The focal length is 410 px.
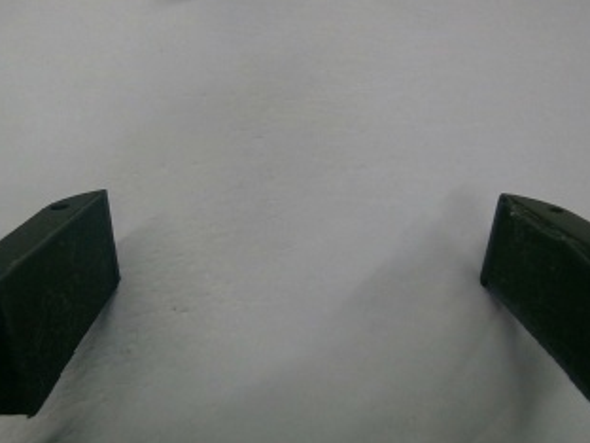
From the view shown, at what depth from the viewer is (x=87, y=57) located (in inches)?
4.92

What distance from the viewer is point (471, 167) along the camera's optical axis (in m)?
0.12

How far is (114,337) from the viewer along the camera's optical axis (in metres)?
0.09

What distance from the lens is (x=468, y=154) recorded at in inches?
4.73

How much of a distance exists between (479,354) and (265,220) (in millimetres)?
60

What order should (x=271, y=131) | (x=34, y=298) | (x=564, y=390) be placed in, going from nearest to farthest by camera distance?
(x=34, y=298), (x=564, y=390), (x=271, y=131)

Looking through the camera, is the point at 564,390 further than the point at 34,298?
Yes

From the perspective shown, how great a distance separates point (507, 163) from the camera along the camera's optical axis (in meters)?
0.12

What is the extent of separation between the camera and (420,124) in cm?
12.3

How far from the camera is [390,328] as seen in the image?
97mm

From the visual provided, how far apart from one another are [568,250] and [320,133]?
0.226ft

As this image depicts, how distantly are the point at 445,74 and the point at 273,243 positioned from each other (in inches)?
3.14

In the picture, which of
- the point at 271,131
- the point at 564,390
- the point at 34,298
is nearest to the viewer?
the point at 34,298

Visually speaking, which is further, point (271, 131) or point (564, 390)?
point (271, 131)

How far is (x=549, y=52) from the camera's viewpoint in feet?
0.46

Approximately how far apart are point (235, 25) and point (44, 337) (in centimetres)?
11.2

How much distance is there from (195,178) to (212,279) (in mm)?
29

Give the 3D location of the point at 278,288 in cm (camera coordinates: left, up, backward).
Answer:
(0.4, -1.6, -9.9)

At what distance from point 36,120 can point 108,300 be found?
0.197ft

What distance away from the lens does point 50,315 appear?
0.215 feet

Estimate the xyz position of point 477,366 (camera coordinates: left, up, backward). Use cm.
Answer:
(-4.1, -3.3, -9.5)

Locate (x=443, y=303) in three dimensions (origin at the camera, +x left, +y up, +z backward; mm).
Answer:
(-36, -20, -100)
